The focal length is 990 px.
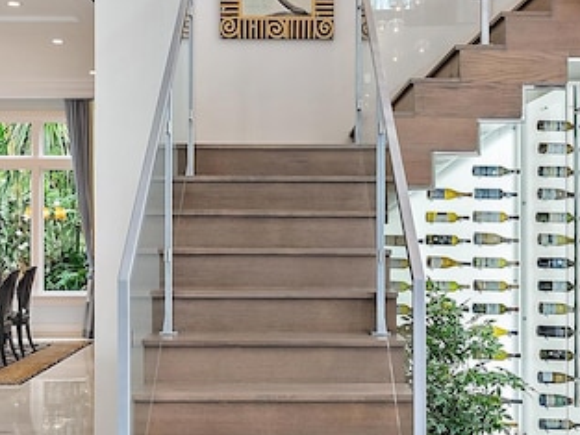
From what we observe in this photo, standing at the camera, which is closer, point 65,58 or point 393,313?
point 393,313

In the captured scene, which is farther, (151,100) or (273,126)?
(273,126)

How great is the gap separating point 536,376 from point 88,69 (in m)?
7.01

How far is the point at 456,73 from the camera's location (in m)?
5.20

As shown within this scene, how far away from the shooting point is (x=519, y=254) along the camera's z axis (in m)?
5.63

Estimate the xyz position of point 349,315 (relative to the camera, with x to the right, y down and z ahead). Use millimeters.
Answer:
(268, 445, 4456)

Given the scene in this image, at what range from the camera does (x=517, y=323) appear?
222 inches

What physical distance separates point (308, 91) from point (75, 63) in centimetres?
481

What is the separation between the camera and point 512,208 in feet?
18.5

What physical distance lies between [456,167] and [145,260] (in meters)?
2.54

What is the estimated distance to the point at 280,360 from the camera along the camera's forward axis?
163 inches

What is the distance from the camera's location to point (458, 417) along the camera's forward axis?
14.9ft

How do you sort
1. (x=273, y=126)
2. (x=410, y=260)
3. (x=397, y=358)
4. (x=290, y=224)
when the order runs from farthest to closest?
(x=273, y=126) → (x=290, y=224) → (x=397, y=358) → (x=410, y=260)

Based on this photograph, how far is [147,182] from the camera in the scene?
3.65m

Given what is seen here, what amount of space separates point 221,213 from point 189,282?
0.41 metres

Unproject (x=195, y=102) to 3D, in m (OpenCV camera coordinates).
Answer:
(-0.62, -0.75, 6.46)

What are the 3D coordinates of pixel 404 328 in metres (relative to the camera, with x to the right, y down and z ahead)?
(0.55, 0.53, 4.71)

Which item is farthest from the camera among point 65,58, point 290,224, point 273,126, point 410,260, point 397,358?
point 65,58

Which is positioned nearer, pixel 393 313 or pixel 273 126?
pixel 393 313

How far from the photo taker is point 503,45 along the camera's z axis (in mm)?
5121

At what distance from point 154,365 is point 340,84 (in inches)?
131

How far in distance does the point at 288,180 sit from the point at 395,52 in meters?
0.95

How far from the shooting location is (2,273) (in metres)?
12.3
